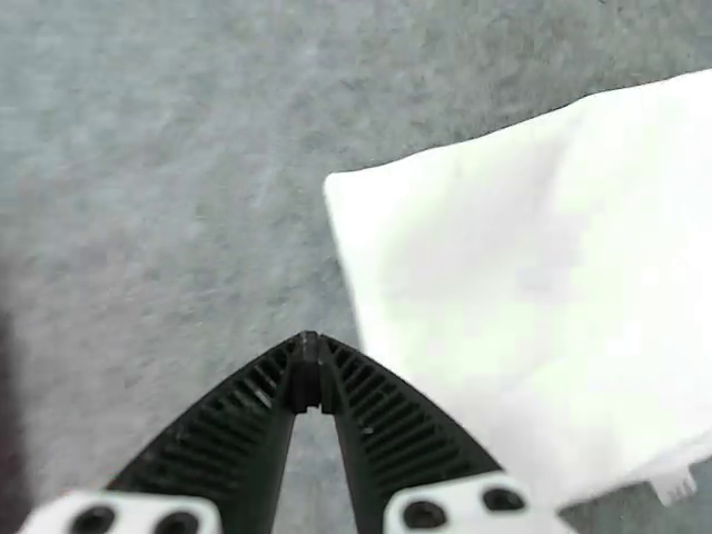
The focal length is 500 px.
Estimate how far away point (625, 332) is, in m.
0.211
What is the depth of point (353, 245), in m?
0.212
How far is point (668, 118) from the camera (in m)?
0.221
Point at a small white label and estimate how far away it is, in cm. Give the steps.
Location: (673, 486)
Edge pixels: (656, 493), (692, 478)
Size in the image = √((692 - 656)² + (493 - 478)²) = 39 px
Real size ≈ 1.7 cm
Depth = focal length · real size / size in the image = 500 · 1.7 / 39 = 21.8 cm
